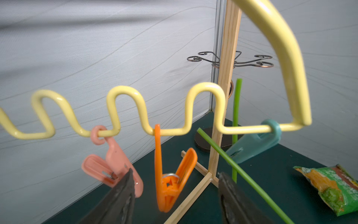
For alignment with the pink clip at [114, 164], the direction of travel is left.
